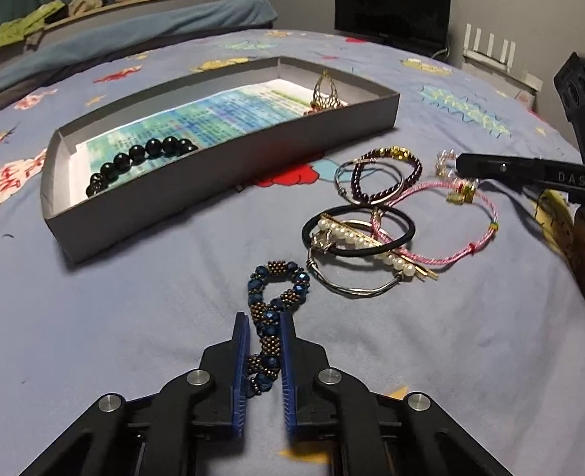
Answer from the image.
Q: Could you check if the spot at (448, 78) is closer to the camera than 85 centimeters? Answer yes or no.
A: Yes.
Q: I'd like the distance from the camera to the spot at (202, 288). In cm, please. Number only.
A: 12.7
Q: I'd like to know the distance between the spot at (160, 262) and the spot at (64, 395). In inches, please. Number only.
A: 3.3
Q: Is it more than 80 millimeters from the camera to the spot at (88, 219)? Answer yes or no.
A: Yes.
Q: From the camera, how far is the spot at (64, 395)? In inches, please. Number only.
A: 3.2
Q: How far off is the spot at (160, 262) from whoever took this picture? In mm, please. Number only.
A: 138
